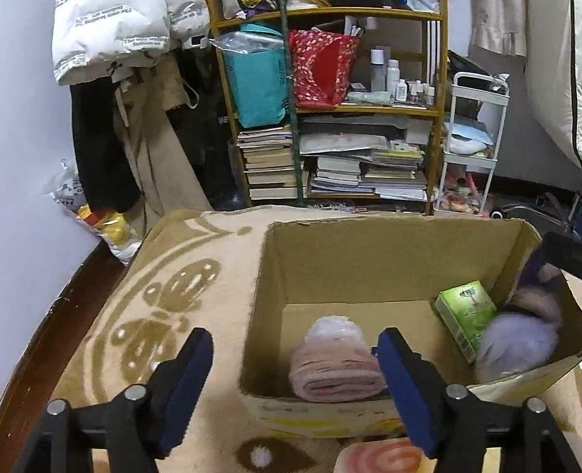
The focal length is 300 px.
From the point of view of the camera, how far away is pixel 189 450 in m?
0.195

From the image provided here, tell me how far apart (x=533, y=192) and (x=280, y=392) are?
1.540m

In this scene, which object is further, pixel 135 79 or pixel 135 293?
pixel 135 79

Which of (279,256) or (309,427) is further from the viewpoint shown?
(279,256)

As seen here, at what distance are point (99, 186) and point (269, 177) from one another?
57.7 cm

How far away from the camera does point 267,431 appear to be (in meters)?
0.207

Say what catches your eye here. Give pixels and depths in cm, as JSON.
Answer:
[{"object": "pink bagged towel", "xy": [336, 365], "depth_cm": 12.6}, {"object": "cardboard box", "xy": [377, 250], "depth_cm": 25.0}, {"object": "green carton", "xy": [468, 312], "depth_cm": 23.4}, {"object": "blanket", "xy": [185, 298], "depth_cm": 34.4}]

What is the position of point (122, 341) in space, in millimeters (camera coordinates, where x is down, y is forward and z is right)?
(125, 302, -206)

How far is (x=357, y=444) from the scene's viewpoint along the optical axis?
0.163m

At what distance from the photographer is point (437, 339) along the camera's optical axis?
0.829 ft

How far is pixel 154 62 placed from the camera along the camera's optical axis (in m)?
0.734

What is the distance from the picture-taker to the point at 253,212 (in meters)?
0.476

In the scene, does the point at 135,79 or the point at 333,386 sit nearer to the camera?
the point at 333,386

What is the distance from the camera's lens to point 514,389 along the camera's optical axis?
13.0 centimetres

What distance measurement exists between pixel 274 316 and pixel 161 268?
0.784 feet

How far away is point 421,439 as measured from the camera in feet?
0.193

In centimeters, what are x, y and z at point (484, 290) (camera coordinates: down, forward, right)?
(5.1, 25.0, 19.6)

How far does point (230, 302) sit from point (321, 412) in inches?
8.20
